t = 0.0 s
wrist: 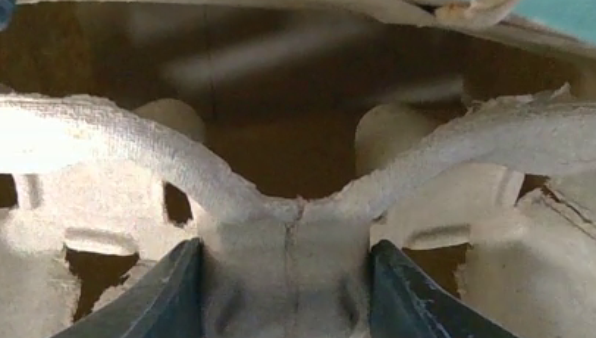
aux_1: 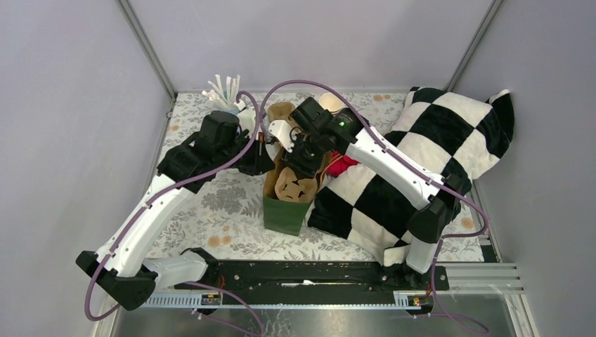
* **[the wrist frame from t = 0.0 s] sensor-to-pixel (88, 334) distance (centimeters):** 8.7
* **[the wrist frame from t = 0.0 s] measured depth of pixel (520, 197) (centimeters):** 16.1
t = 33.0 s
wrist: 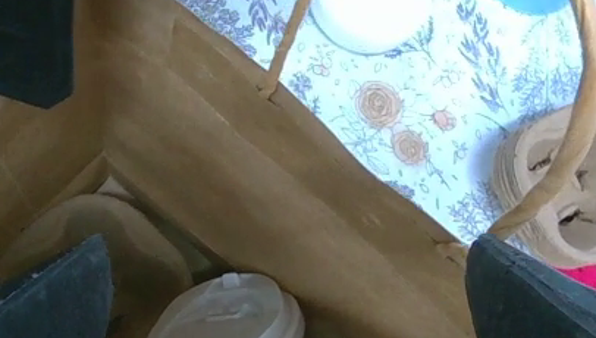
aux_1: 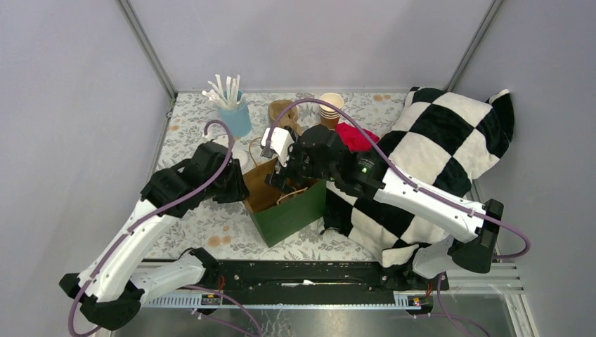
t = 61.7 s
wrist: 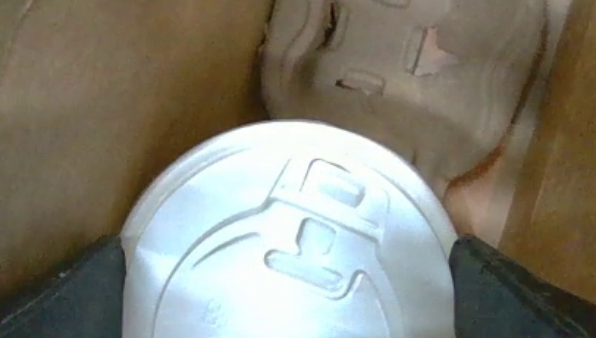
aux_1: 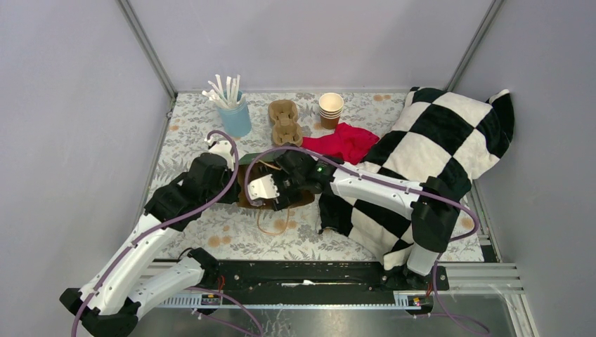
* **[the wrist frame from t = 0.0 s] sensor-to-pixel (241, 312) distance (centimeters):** 13.0
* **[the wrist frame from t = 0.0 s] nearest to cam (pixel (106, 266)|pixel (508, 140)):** pixel (508, 140)
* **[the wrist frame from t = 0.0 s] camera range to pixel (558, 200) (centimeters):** 16.3
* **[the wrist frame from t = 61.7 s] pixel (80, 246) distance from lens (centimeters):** 13.8
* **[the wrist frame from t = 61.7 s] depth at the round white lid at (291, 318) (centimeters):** 14.3
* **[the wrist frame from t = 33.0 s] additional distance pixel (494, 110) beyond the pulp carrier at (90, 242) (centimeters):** 38.4
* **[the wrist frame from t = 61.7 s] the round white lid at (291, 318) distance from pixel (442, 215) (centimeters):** 4.1
